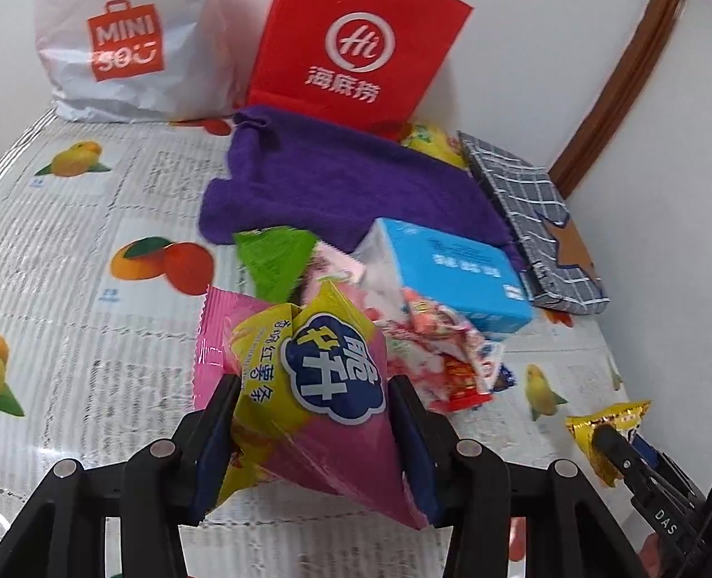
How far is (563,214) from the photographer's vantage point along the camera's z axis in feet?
1.92

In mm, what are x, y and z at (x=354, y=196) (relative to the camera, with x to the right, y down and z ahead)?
(-1, -105, 381)

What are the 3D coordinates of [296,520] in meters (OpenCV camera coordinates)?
(-0.030, 0.132, 0.162)

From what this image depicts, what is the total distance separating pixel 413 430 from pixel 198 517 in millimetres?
57

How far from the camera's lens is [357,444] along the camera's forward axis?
0.287 ft

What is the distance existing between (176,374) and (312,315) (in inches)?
5.07

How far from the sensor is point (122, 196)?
246 millimetres

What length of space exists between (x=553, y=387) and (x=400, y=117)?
401 mm

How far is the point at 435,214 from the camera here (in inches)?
17.08

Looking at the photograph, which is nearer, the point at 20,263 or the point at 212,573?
the point at 212,573

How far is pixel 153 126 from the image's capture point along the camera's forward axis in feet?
1.07

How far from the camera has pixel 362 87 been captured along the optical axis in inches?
15.71

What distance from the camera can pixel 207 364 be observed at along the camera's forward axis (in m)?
0.13

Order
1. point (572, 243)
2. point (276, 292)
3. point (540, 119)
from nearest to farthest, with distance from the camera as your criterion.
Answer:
point (276, 292) < point (572, 243) < point (540, 119)

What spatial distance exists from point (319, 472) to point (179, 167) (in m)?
0.32

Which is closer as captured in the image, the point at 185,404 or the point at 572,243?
the point at 185,404

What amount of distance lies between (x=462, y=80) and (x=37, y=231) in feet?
2.13

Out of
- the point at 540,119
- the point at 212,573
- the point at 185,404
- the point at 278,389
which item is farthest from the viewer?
the point at 540,119

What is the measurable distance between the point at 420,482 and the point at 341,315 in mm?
58

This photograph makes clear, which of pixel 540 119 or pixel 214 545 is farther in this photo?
pixel 540 119

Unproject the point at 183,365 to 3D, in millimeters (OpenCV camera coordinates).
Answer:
(-106, 48, 192)

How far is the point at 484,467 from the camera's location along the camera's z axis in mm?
67

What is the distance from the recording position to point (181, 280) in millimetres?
227
